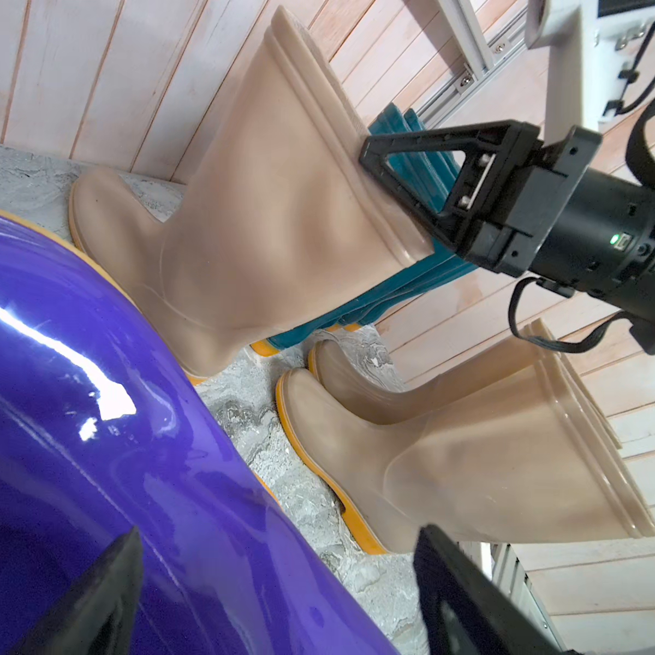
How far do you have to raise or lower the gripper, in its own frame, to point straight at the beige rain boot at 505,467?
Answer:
16.4cm down.
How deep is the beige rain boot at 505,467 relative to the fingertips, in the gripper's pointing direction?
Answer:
18.5cm.
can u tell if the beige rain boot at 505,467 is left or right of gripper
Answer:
Right.
